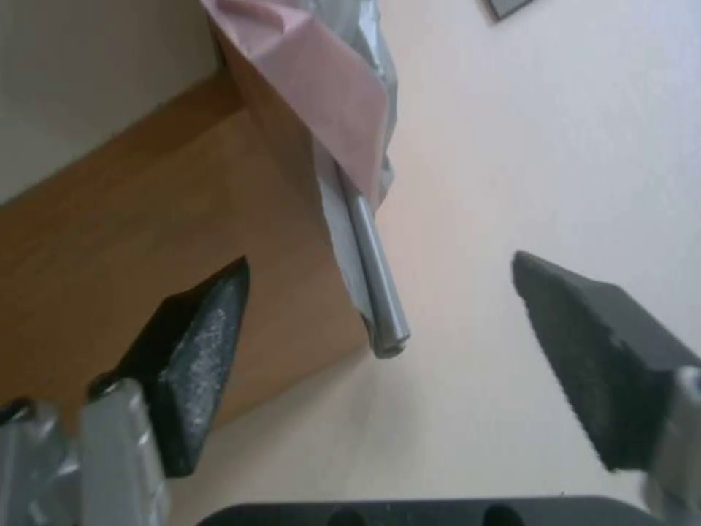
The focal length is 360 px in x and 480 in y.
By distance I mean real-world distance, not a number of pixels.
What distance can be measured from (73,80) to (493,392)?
385mm

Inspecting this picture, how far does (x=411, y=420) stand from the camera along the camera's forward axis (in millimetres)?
383

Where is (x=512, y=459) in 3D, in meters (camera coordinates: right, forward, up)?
(0.166, 0.359, -0.153)

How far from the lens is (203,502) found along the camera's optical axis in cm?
40.8

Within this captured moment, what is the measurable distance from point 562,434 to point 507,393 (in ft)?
0.191

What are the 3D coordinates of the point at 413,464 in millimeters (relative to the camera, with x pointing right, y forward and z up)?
(67, 375, -163)

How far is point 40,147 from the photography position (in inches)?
3.97

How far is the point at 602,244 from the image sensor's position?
0.377m

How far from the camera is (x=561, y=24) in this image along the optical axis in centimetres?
43.6

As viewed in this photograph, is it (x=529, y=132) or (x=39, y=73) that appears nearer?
(x=39, y=73)

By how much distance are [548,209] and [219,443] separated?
43.0 cm

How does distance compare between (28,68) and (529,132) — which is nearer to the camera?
(28,68)

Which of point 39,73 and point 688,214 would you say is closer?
point 39,73

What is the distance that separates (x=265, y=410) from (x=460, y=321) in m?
0.237

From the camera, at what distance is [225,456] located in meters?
0.413

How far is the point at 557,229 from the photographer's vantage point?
0.389 meters

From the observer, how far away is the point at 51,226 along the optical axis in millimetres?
106

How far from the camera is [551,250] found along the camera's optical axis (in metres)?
0.386

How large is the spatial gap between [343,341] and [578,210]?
28.2cm

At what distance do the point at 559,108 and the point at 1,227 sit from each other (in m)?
0.486

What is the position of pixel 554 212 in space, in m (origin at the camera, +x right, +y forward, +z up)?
(0.228, 0.393, 0.041)
